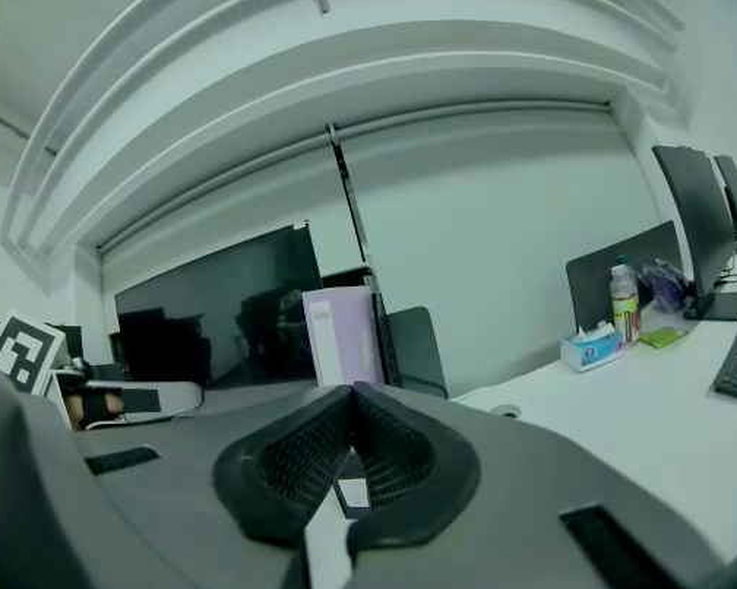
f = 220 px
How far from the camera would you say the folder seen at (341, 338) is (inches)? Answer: approximately 10.4 in
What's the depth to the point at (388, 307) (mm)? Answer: approximately 790 mm
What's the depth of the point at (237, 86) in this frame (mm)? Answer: approximately 578 mm
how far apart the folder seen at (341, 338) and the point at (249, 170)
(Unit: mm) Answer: approximately 963 mm
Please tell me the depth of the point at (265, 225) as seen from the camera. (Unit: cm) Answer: approximately 82.6 cm
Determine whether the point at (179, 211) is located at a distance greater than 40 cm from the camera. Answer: yes
